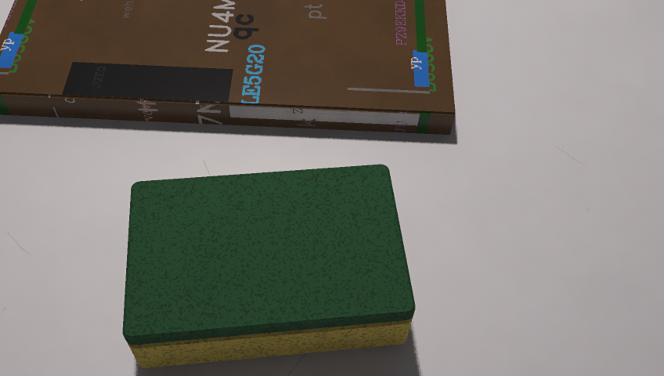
If you measured from the camera, would the spot at pixel (386,44) or the sponge near (265,265) be closer?
=> sponge near (265,265)
Measure how far the sponge near (265,265) and the spot at pixel (444,143) are from each other. (in metres) Number only.
=> 0.108
Where along the depth axis is the spot at pixel (444,143), counting from the camera (metres)? Number only.
=> 0.308
Does the gap between the lens and the spot at pixel (391,72) exceed 0.5 metres?
=> Nope.
Is the spot at pixel (87,364) less than 0.1 metres from the camera?
=> Nope.
What is the depth value of the spot at pixel (188,143) (metres)? Number only.
=> 0.303
So how far is the spot at pixel (87,364) from the spot at pixel (391,72) (metres)? Number only.
=> 0.170
